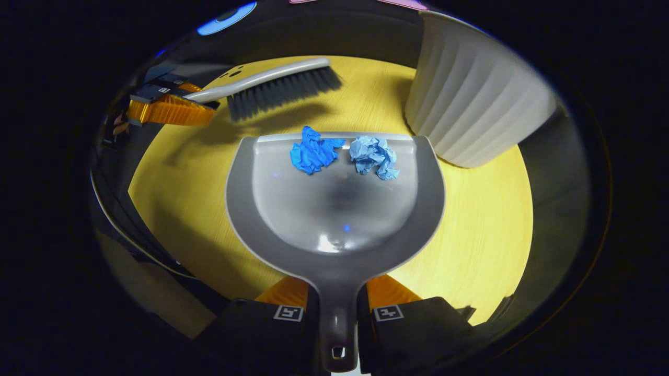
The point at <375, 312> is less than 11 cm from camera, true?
Yes
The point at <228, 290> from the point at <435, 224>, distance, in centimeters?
25.6 cm
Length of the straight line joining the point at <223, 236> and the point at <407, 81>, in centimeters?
51.8 cm
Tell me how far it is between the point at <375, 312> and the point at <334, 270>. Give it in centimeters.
6.0 cm
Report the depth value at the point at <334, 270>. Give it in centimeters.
11.8 cm
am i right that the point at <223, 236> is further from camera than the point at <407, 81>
No
